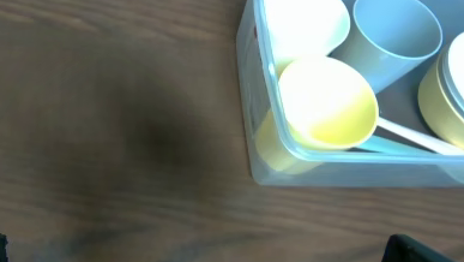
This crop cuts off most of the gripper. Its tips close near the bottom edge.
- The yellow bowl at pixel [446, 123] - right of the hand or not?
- Yes
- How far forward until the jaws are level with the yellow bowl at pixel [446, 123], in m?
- 0.252 m
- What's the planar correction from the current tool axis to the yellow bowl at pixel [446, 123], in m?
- Right: 0.231 m, then down: 0.088 m
